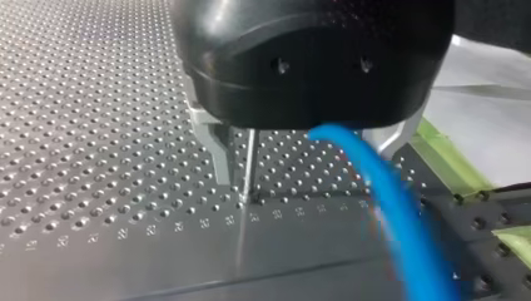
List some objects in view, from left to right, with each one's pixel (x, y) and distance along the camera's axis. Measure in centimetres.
- thin metal rod: [253, 139], 28.7 cm
- green tape: [452, 168], 39.3 cm
- black screw: [479, 223], 32.7 cm
- black screw: [484, 284], 27.4 cm
- black screw: [502, 250], 30.5 cm
- black screw: [505, 218], 33.5 cm

